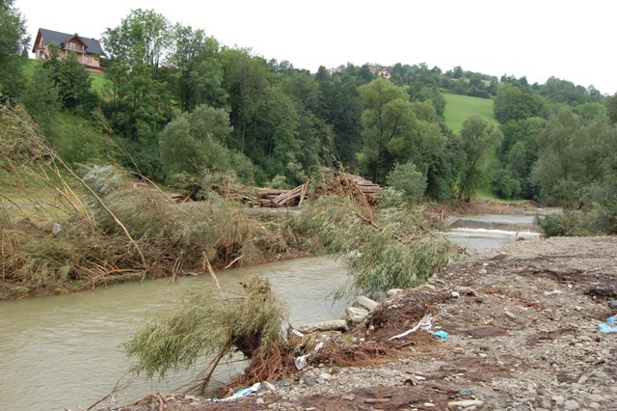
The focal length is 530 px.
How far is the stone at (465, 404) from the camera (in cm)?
517.2
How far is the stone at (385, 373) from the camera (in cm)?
635.7
